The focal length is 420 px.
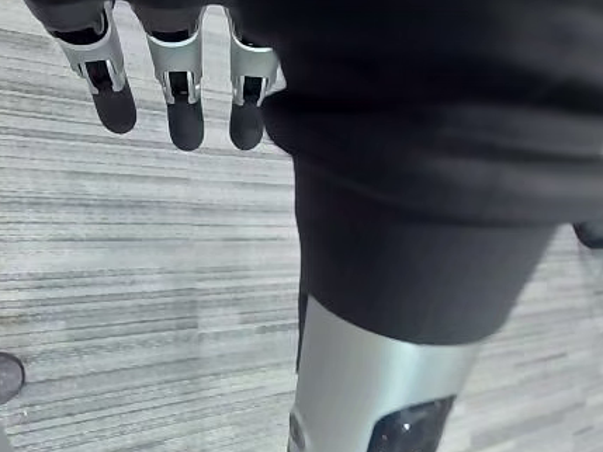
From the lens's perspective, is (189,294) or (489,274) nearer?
(489,274)

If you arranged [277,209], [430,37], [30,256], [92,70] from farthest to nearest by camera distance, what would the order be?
[277,209]
[30,256]
[92,70]
[430,37]

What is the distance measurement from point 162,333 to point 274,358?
0.18 m

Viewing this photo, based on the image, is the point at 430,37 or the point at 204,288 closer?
the point at 430,37

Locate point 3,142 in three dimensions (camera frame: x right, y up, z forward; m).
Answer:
(-0.374, 0.104, 0.497)

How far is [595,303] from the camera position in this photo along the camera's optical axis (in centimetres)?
122.0

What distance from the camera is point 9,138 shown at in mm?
500

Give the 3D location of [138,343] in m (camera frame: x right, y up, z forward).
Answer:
(-0.223, -0.159, 0.569)

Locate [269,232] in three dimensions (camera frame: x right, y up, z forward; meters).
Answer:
(-0.054, -0.010, 0.686)

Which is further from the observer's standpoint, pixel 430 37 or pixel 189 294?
pixel 189 294

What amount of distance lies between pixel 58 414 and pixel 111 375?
0.237ft

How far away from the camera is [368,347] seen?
6.5 cm

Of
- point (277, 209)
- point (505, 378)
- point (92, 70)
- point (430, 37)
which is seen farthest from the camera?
point (505, 378)

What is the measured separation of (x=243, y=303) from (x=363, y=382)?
1.969ft

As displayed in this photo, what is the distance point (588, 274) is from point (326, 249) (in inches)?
54.86

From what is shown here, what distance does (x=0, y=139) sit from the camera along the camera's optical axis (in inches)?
19.50

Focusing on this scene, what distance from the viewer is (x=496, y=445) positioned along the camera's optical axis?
37.02 inches

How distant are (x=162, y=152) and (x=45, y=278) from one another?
22.8 centimetres

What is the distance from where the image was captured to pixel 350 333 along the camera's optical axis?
0.07 meters

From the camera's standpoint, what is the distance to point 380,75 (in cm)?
5.0

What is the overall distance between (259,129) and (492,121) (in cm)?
13.9

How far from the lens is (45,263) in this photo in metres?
0.52

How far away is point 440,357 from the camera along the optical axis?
0.209ft
